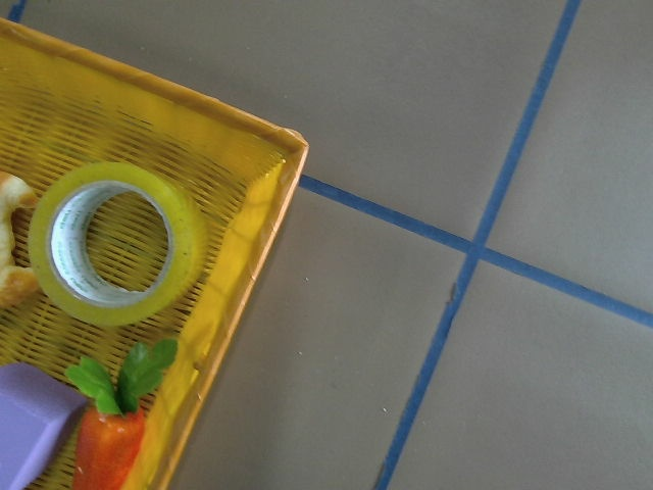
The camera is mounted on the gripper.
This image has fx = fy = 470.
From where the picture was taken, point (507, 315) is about 36.4 centimetres away.
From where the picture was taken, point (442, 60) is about 36.5 centimetres away.
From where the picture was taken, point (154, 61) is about 36.7 centimetres away.
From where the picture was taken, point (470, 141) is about 36.4 centimetres away.
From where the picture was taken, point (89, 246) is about 36.1 centimetres away.
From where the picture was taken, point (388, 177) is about 36.5 centimetres away.
